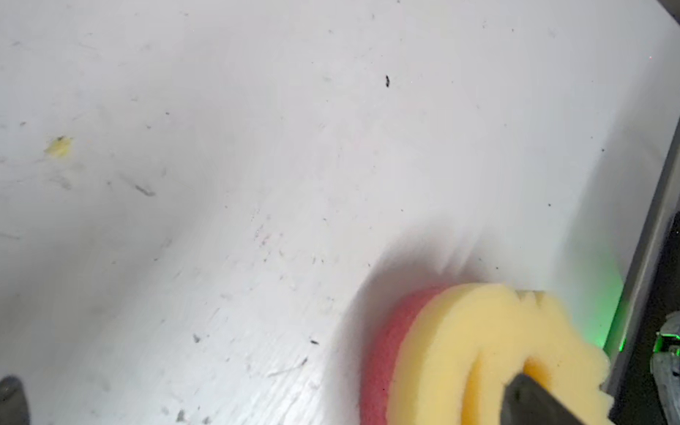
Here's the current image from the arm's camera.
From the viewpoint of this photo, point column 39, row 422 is 169 mm away.
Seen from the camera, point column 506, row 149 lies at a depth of 300 mm.
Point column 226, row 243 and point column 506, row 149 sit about 175 mm from each other.
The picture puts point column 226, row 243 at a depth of 210 mm.
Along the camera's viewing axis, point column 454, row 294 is 222 mm out.
